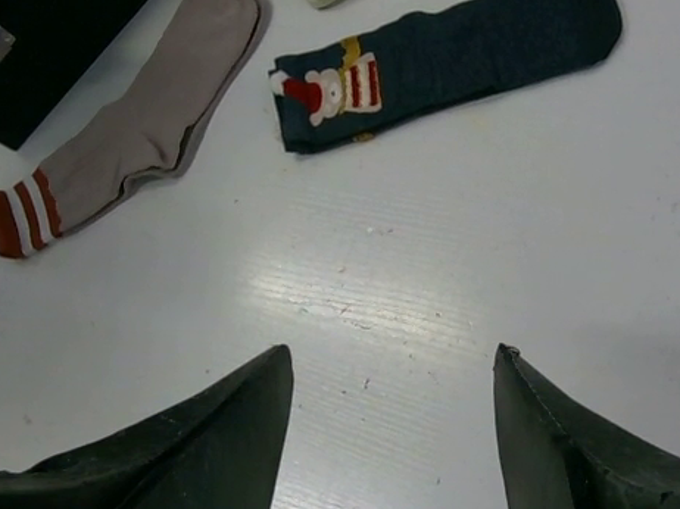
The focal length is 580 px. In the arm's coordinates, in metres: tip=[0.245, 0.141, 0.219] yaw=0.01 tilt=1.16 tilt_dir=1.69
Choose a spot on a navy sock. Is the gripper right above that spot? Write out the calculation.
Navy sock: pixel (458, 52)
Going straight down, the gripper lands at: (495, 414)
Gap right in the image ≈ -0.015 m
Gap up in the image ≈ 0.246 m
Image right, in the arm's axes = (cos(yaw), sin(yaw)) = (cos(0.01), sin(0.01)) = (1.000, 0.010)
Image up, in the arm's axes = (-sin(yaw), cos(yaw)) = (-0.010, 1.000)
Move = gap right · image right + gap up · image up = -0.015 · (1.000, 0.010) + 0.246 · (-0.010, 1.000) = (-0.017, 0.246) m
Target = tip + move = (0.245, 0.141) + (-0.017, 0.246) = (0.228, 0.387) m
Length of the move = √((-0.017)² + 0.246²) = 0.247 m
Lined up (within 0.02 m)? 0.247 ≥ 0.02, so no
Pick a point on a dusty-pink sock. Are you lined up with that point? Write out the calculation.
Dusty-pink sock: pixel (149, 125)
Going straight down, the gripper lands at: (495, 414)
Gap right in the image ≈ -0.259 m
Gap up in the image ≈ 0.224 m
Image right, in the arm's axes = (cos(yaw), sin(yaw)) = (cos(0.01), sin(0.01)) = (1.000, 0.010)
Image up, in the arm's axes = (-sin(yaw), cos(yaw)) = (-0.010, 1.000)
Move = gap right · image right + gap up · image up = -0.259 · (1.000, 0.010) + 0.224 · (-0.010, 1.000) = (-0.261, 0.221) m
Target = tip + move = (0.245, 0.141) + (-0.261, 0.221) = (-0.016, 0.362) m
Length of the move = √((-0.261)² + 0.221²) = 0.342 m
Lined up (within 0.02 m)? 0.342 ≥ 0.02, so no
